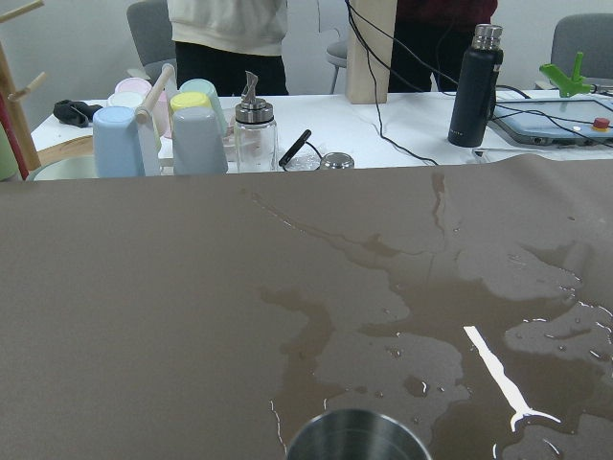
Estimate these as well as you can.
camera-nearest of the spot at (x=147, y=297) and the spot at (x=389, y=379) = spot at (x=389, y=379)
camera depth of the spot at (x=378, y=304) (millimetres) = 365
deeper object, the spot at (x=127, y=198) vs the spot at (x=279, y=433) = spot at (x=127, y=198)
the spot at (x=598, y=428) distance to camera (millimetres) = 274
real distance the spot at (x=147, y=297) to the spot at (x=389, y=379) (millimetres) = 204
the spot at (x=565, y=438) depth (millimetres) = 269
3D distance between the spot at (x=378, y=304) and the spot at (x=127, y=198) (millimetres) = 309
